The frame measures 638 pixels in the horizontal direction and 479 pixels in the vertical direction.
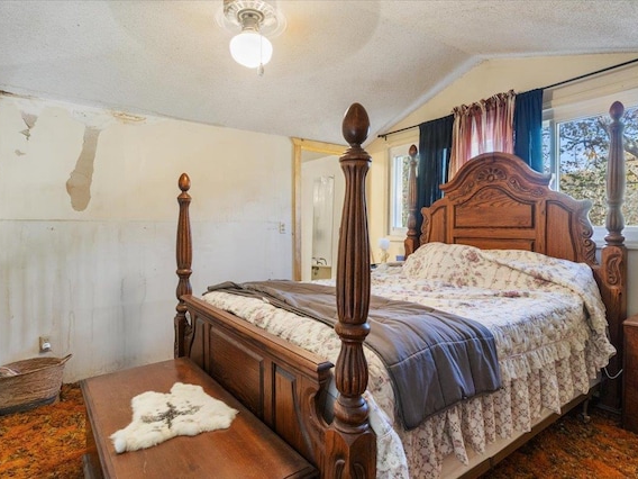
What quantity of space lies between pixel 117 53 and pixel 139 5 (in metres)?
0.51

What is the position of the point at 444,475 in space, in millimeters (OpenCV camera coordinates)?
(489, 923, 1459)

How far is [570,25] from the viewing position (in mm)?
2362

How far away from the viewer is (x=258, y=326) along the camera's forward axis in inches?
67.2

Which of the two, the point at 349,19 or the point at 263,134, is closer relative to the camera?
the point at 349,19

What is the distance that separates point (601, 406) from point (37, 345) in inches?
162

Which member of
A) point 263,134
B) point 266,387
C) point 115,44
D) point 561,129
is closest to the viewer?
point 266,387

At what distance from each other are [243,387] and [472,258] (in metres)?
2.05

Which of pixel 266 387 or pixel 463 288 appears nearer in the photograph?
pixel 266 387

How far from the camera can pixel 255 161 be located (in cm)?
389

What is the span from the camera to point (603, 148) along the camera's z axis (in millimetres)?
2786

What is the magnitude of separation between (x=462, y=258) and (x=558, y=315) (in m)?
0.96

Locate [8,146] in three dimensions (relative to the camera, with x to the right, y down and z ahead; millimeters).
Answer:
(-2300, -685, 2660)

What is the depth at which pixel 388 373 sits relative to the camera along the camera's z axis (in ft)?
3.95

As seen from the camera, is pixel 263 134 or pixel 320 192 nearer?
pixel 263 134

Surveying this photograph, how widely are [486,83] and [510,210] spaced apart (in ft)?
4.05

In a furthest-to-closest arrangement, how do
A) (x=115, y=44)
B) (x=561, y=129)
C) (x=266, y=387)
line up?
1. (x=561, y=129)
2. (x=115, y=44)
3. (x=266, y=387)

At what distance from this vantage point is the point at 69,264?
290 centimetres

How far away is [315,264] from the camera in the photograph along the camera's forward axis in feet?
19.2

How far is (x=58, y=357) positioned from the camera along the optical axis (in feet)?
9.35

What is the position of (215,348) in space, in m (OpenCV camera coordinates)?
(-0.56, 0.58, 1.97)

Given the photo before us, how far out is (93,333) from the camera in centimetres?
299

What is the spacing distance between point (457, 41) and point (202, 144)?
2.39 meters
